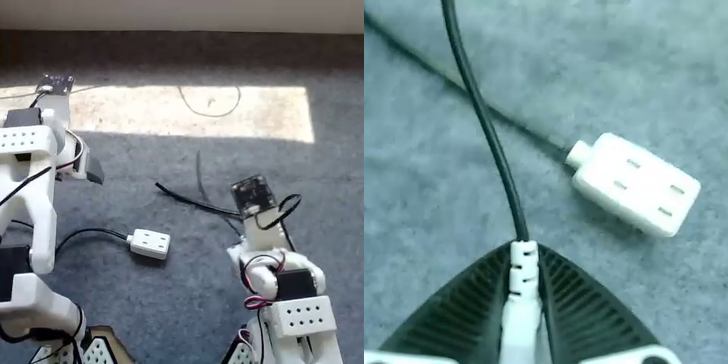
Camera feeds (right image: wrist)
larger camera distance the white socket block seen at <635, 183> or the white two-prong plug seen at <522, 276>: white socket block
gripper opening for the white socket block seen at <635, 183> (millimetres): 32
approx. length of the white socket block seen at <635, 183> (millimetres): 57
